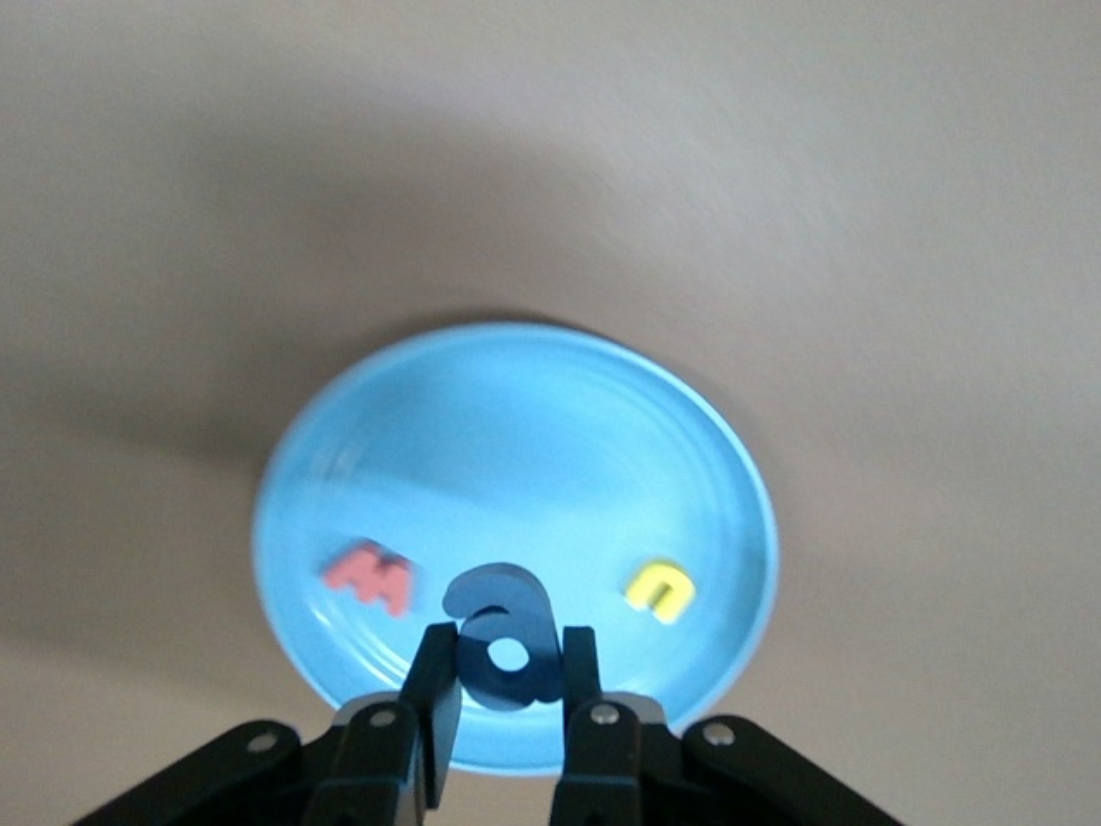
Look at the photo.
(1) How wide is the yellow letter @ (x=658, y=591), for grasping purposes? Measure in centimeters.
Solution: 2.5cm
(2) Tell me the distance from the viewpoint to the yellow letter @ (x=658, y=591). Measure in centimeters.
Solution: 27.4cm
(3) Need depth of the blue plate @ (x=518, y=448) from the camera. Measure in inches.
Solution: 10.1in
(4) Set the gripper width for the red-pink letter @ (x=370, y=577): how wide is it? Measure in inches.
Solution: 1.3in
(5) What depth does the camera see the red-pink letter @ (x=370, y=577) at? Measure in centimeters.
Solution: 26.8cm
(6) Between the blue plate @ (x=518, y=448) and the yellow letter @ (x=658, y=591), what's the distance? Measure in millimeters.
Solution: 84mm
